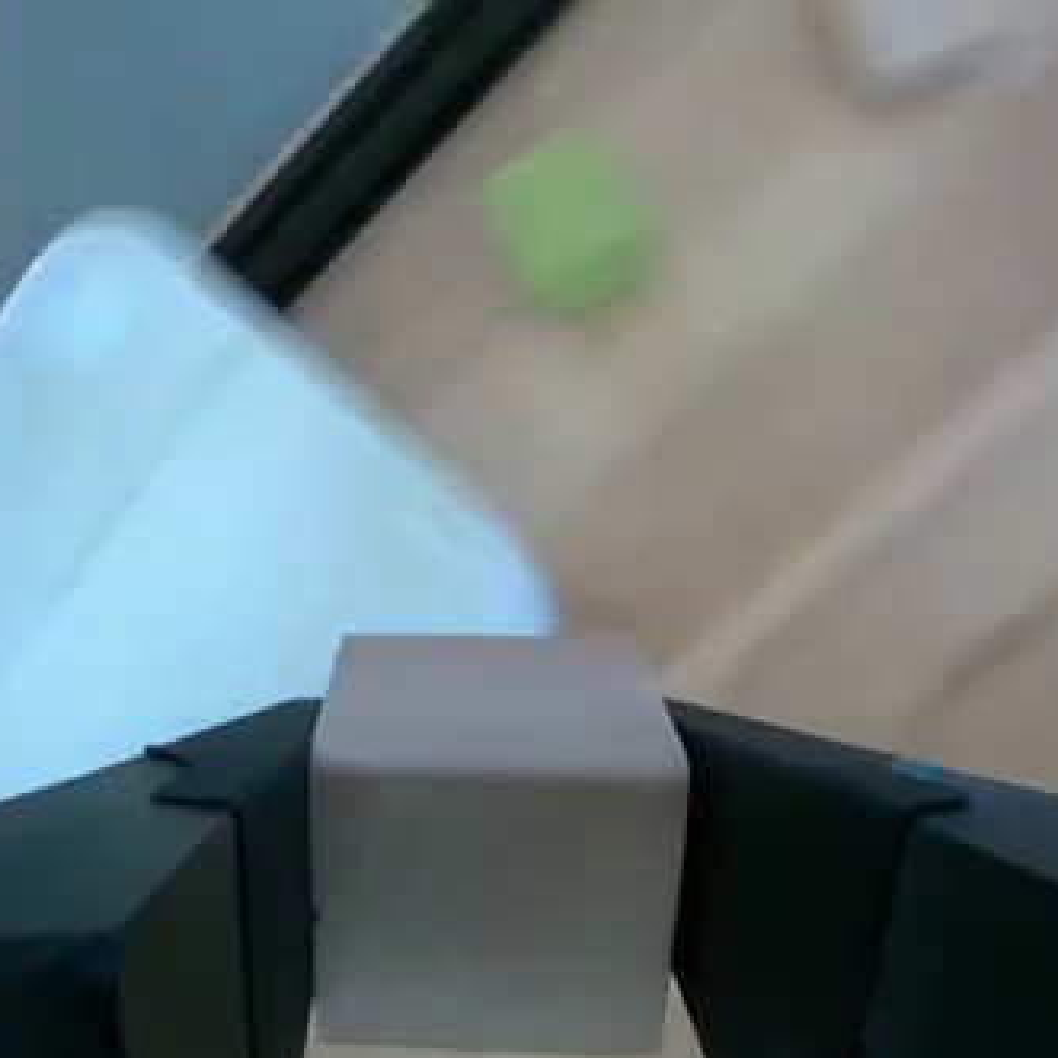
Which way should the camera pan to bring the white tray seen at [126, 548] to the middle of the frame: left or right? Left.
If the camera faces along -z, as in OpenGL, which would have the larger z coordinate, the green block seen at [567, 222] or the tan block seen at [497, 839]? The tan block.
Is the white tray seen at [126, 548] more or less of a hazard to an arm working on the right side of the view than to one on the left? Less.
